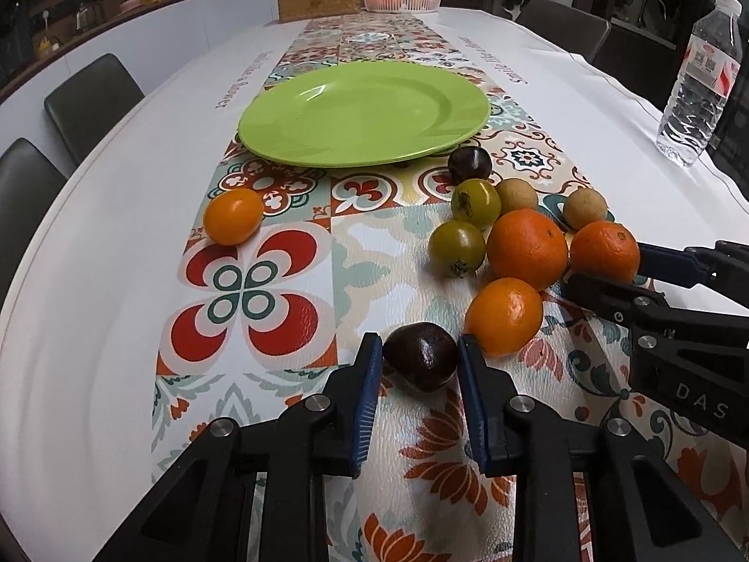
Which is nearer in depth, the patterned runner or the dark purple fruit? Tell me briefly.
The closer one is the dark purple fruit.
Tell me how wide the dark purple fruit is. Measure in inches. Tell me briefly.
It's about 1.1 in across.
